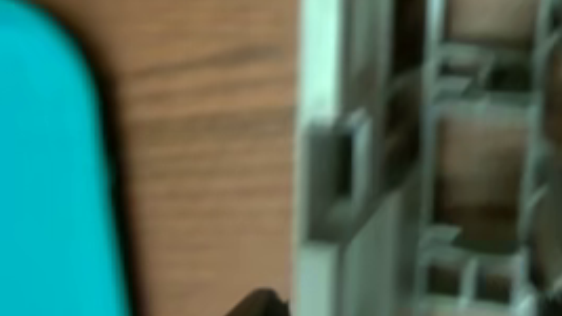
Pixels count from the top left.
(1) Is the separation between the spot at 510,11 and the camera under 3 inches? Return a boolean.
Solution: false
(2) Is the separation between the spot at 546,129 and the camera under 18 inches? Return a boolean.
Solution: true
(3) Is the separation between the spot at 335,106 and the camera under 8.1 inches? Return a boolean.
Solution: true
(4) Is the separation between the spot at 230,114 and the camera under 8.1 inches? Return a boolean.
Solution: false
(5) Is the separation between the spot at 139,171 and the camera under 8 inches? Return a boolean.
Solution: false
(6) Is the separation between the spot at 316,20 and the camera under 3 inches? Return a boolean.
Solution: false
